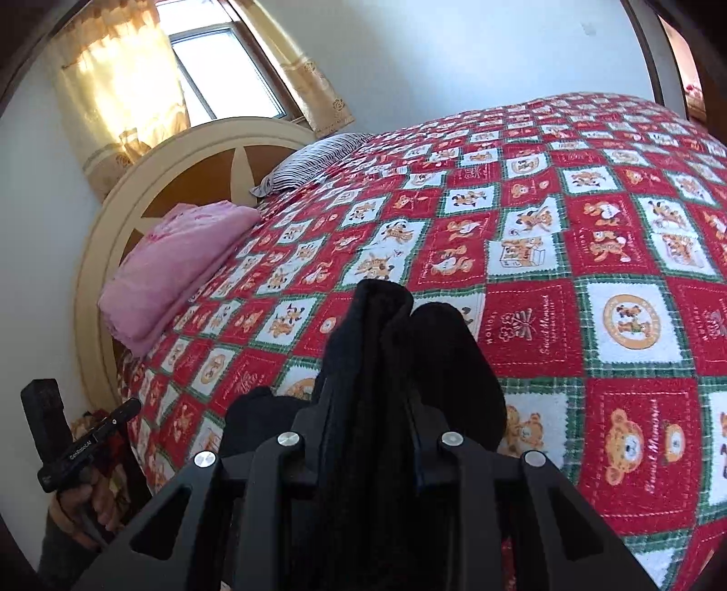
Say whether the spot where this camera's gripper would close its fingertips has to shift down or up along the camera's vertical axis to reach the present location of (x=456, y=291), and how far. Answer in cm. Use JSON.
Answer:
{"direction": "up", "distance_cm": 5.6}

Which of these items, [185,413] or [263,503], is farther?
[185,413]

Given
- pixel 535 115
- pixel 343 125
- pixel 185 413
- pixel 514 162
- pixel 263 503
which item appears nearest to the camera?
pixel 263 503

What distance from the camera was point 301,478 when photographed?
64 mm

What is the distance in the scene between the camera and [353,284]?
0.32 metres

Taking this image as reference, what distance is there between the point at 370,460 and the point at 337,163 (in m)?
1.15

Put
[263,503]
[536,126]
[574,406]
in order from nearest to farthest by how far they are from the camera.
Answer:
[263,503] < [574,406] < [536,126]

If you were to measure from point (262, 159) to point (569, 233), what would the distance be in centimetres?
142.8

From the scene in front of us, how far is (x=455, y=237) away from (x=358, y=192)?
33.2 cm

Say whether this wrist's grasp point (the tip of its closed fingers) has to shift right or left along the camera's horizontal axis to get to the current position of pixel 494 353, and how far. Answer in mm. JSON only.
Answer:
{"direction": "right", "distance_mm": 92}

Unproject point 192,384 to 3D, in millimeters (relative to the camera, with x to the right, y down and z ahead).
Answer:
(-251, 104, 338)

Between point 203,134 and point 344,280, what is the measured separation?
1208 mm

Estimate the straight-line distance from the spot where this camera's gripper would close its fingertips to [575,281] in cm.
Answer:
19.3

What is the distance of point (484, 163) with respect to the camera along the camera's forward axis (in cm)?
42.9

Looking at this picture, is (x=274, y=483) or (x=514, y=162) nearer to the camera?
(x=274, y=483)

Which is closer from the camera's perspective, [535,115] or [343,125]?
[535,115]

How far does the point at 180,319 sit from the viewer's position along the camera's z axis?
57.0cm

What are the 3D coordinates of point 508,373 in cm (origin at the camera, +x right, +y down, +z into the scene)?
(9.7, 4.2, 17.0)

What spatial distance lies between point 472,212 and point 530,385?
0.26 m

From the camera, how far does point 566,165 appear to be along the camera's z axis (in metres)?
0.30

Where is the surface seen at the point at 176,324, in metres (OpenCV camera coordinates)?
(-0.466, 0.029, 0.570)

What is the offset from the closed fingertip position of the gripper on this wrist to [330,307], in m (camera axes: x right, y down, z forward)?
(-0.041, -0.042, 0.181)

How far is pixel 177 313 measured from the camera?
2.013ft

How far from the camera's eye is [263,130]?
3.882 ft

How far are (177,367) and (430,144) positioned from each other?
31.25 inches

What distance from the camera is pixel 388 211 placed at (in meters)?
0.43

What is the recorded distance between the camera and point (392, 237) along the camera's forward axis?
369 millimetres
